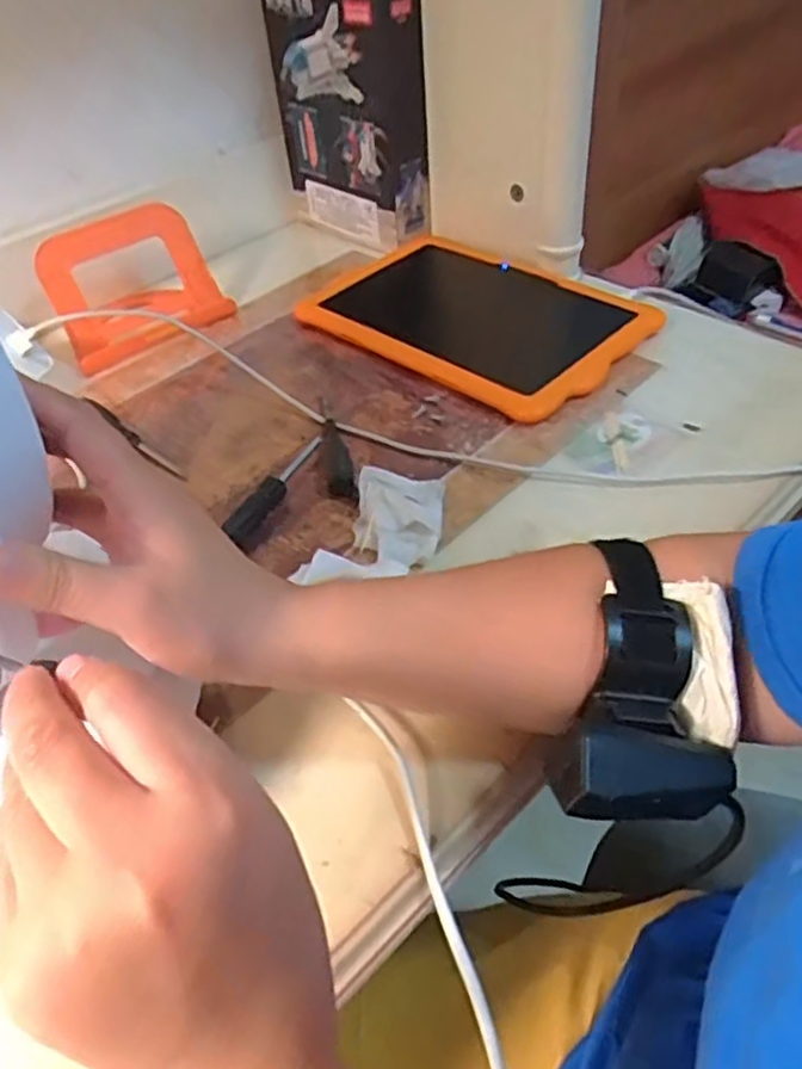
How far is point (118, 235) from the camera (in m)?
0.62
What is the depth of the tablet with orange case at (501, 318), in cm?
65.6
